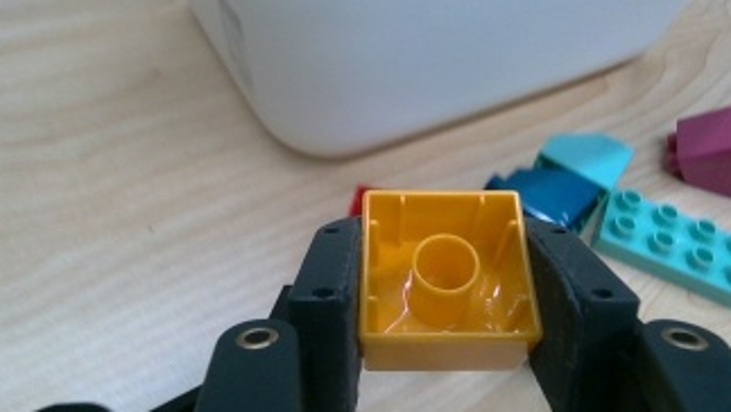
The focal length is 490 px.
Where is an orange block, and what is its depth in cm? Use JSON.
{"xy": [449, 306], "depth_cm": 9.4}
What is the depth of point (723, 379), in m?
0.060
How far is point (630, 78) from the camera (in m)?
0.285
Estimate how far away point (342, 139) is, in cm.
20.4
